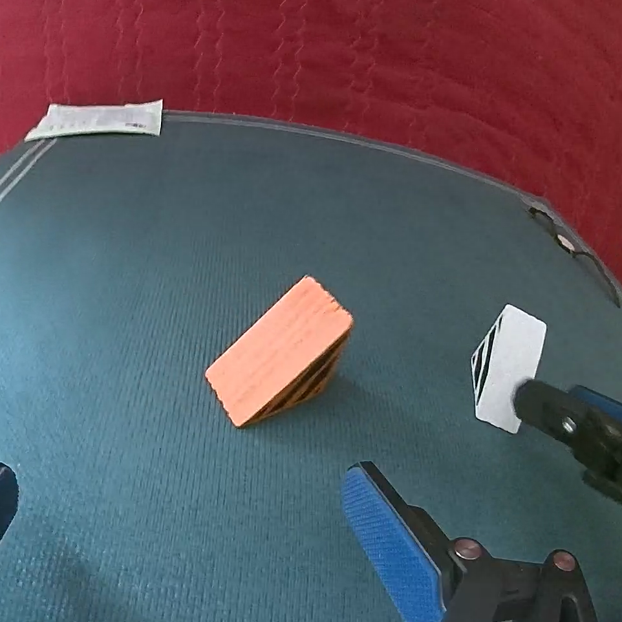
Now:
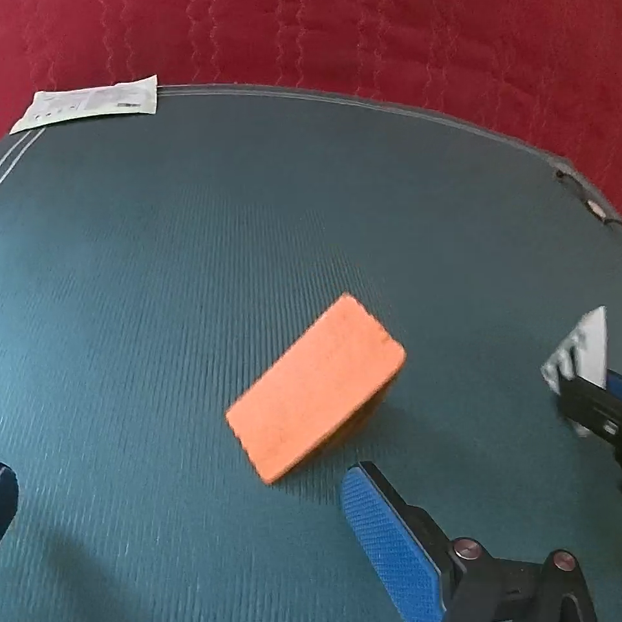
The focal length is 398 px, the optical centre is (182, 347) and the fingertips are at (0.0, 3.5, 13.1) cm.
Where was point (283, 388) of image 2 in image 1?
[252, 349]
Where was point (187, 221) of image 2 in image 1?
[184, 228]
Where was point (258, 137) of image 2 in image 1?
[249, 163]
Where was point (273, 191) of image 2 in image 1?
[258, 208]
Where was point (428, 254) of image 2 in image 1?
[397, 267]
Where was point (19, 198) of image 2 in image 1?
[28, 200]
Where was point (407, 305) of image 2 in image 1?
[375, 307]
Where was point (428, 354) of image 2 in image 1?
[388, 345]
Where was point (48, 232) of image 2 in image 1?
[53, 232]
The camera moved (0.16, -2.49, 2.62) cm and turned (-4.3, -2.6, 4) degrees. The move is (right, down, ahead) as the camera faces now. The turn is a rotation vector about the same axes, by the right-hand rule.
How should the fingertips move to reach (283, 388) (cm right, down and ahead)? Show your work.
Same point in image 1: (252, 349)
Lens distortion: small
Corrected for the turn = (252, 349) rotated by (4.3, 2.6, -4) degrees = (270, 313)
Shift in y = 313 - 388 = -75 px
Pixels from centre = 313 - 347 = -34 px
Depth = (focal length * move down - pixels from centre * move ahead) / shift = (398 * (-2.49) - (-34) * 2.62) / (-75) = (-991.02 - (-89.08)) / (-75) = -901.94 / (-75) = 12.0 cm
Right of the camera = (x - centre x) * depth / focal length = (283 - 182) * 12.0 / 398 = 3.0 cm
Down from the camera = (y - centre y) * depth / focal length = (388 - 347) * 12.0 / 398 = 1.2 cm
From the fingertips = (right, down, depth) - fingertips = (3.0, 1.2, 12.0) - (0.0, 3.5, 13.1) = (3.0, -2.3, -1.1) cm
Between the fingers? no
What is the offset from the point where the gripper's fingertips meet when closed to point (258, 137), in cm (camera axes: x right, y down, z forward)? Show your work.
Same point in image 1: (249, 163)
Lens distortion: too large to triangulate
Depth: about 27.8 cm
Right of the camera: about 6.0 cm
Down from the camera: about -16.6 cm
From the fingertips = (right, down, depth) - fingertips = (6.0, -16.6, 27.8) - (0.0, 3.5, 13.1) = (6.0, -20.1, 14.7) cm
Between the fingers? no
